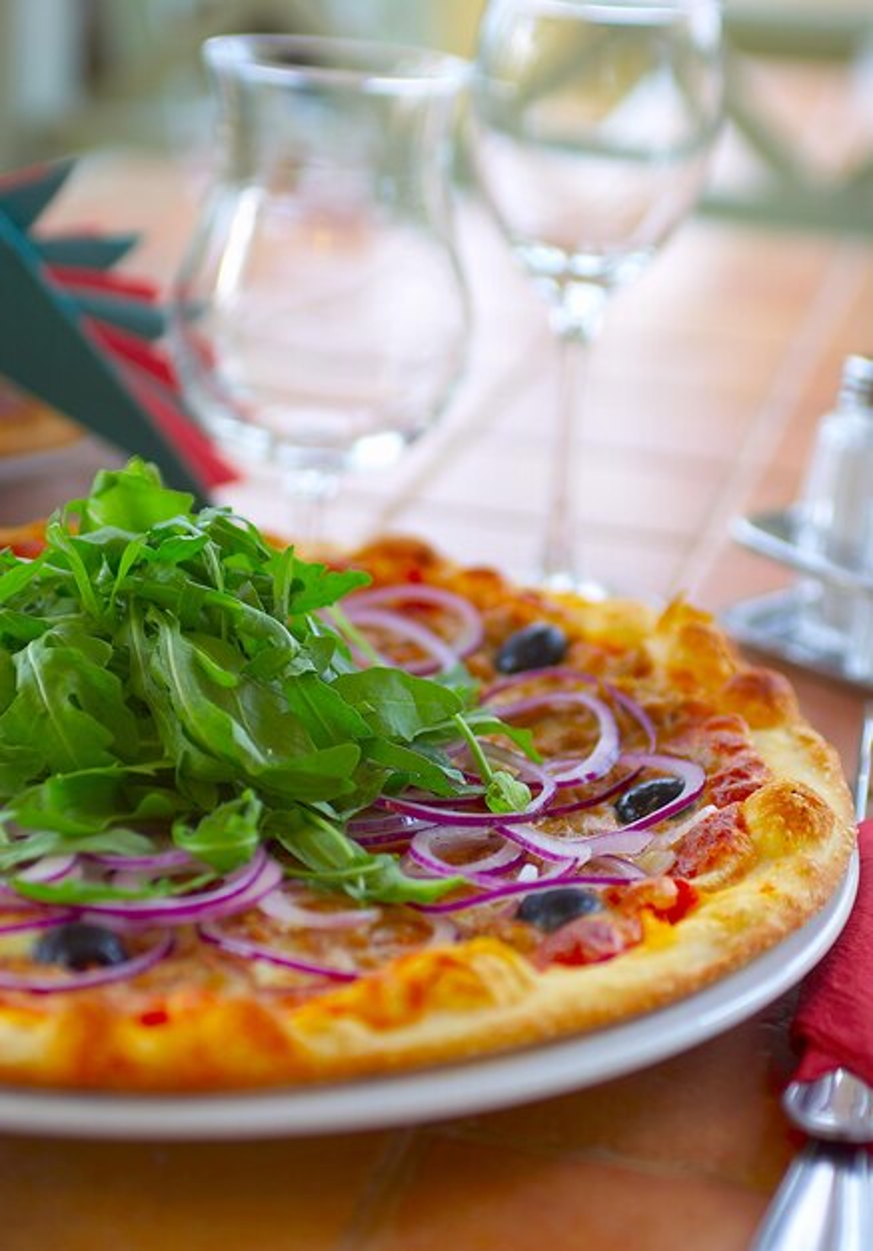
> Give me the width of the wine glass near (322, 258), please. Use a full sentence.
From the image, the width of the wine glass near (322, 258) is estimated at 8 cm.
> Which one's further back, the black olive slice near (80, 946) or the wine glass stem near (564, 466)? Use a full sentence.
From the camera's viewpoint, the farther of the black olive slice near (80, 946) and the wine glass stem near (564, 466) is the wine glass stem.
> How far into the scene is the wine glass near (322, 258), counting from the camera? Use a full sentence.
The distance between the lens and the wine glass near (322, 258) is 97 cm.
